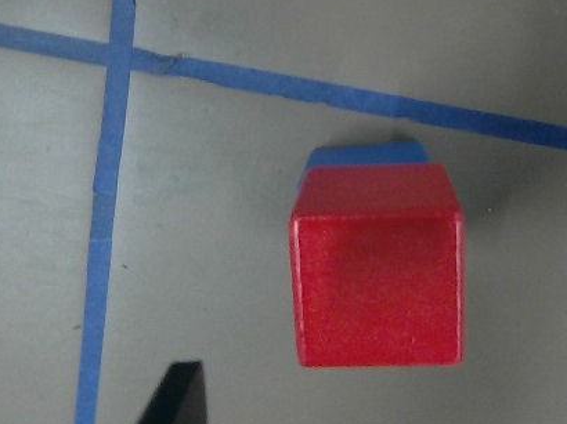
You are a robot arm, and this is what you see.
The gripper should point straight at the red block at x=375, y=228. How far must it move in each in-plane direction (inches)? Left: 0.2 inches, then up: 1.2 inches.
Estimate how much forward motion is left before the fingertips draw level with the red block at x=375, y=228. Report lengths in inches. 0.9 inches.
